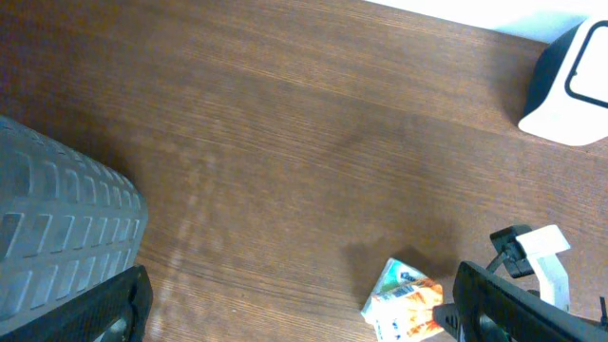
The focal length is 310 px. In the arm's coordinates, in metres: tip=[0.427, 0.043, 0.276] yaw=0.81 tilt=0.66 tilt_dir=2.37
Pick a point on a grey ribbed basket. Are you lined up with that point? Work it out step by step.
Grey ribbed basket: at (74, 209)
Where the gripper would land if it went straight down: (301, 246)
Offset right in the image ≈ -0.166 m
Offset up in the image ≈ 0.030 m
Image right, in the arm's axes = (cos(yaw), sin(yaw)) = (cos(0.81), sin(0.81)) = (0.689, 0.724)
Image up, in the arm's axes = (-sin(yaw), cos(yaw)) = (-0.724, 0.689)
Move = offset right × image right + offset up × image up = -0.166 × (0.689, 0.724) + 0.030 × (-0.724, 0.689) = (-0.136, -0.100) m
Goal = tip + move = (0.427, 0.043) + (-0.136, -0.100) = (0.291, -0.057) m
Distance to move = √((-0.136)² + (-0.100)²) = 0.169 m
Lined up (within 0.02 m)? 0.169 ≥ 0.02, so no
